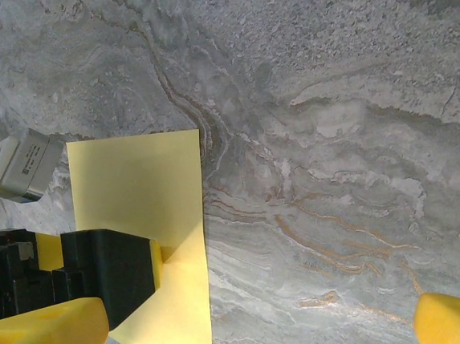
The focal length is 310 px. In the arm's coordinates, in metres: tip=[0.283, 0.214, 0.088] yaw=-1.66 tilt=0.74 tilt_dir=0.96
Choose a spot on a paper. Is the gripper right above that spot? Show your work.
Paper: pixel (137, 180)
Spot straight below the gripper: (354, 253)
Error right in the image ≈ -0.175 m
Error up in the image ≈ 0.030 m
Image right, in the arm's axes = (cos(yaw), sin(yaw)) = (cos(-1.66), sin(-1.66)) = (-0.089, -0.996)
Image up, in the arm's axes = (-sin(yaw), cos(yaw)) = (0.996, -0.089)
Move = error right * image right + error up * image up = -0.175 * (-0.089, -0.996) + 0.030 * (0.996, -0.089) = (0.045, 0.172) m
Target = tip + move = (0.283, 0.214) + (0.045, 0.172) = (0.328, 0.386) m
Length of the move = sqrt(0.045^2 + 0.172^2) = 0.178 m
Lined up (within 0.02 m)? 0.178 >= 0.02, so no
